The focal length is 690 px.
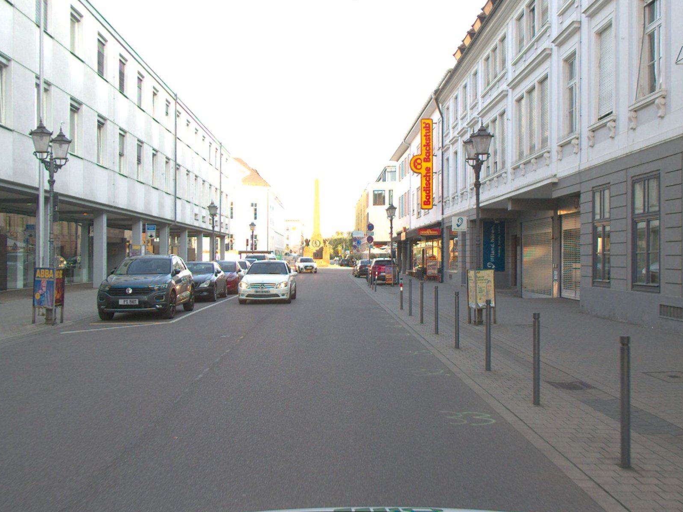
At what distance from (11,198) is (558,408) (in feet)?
77.3

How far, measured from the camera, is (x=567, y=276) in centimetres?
2643

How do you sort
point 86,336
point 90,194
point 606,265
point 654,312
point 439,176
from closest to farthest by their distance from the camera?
point 86,336, point 654,312, point 606,265, point 90,194, point 439,176

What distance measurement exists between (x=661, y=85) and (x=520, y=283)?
18.4m

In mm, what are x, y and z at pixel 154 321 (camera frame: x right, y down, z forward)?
(-4522, 1501, 16785)

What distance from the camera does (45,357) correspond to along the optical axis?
428 inches

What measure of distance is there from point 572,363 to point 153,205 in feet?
108

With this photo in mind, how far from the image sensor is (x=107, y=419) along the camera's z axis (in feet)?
21.5

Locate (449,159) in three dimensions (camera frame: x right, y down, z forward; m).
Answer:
(6.41, -5.44, 40.60)

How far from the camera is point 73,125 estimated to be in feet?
93.5

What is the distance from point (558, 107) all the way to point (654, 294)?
817cm

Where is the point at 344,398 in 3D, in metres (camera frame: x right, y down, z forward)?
(0.03, 1.49, 7.56)

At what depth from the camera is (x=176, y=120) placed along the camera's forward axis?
45433 mm

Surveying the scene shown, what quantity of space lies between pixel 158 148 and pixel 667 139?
105 ft

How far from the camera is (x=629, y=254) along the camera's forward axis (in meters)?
16.2

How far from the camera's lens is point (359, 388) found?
811 centimetres

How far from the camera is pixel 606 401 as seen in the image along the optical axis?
7.68m

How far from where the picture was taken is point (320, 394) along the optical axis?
7651 mm

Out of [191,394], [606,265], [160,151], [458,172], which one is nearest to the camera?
[191,394]

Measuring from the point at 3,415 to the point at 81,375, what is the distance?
2.33 m

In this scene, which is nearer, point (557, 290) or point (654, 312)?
point (654, 312)

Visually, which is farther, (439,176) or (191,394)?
(439,176)

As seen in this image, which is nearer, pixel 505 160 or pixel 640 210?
pixel 640 210
